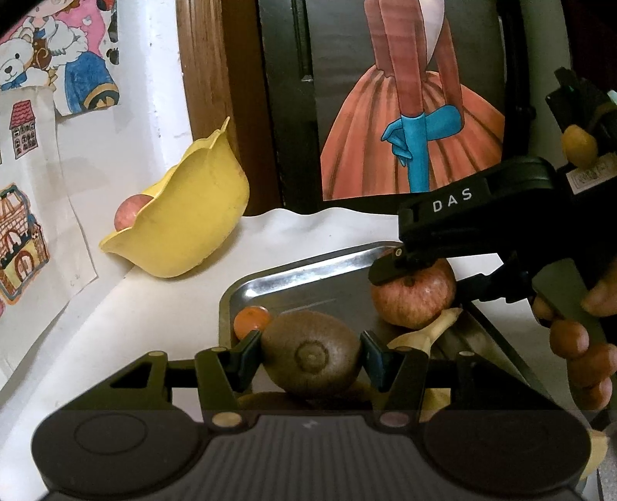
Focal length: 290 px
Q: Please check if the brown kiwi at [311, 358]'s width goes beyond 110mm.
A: no
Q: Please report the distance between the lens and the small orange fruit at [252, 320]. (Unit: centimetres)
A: around 21.8cm
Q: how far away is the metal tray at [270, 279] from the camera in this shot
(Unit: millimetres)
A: around 284mm
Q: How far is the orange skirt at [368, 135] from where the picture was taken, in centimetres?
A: around 64.0cm
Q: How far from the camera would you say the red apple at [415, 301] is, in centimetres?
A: around 18.4cm
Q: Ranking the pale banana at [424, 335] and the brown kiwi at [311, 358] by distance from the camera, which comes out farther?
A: the pale banana
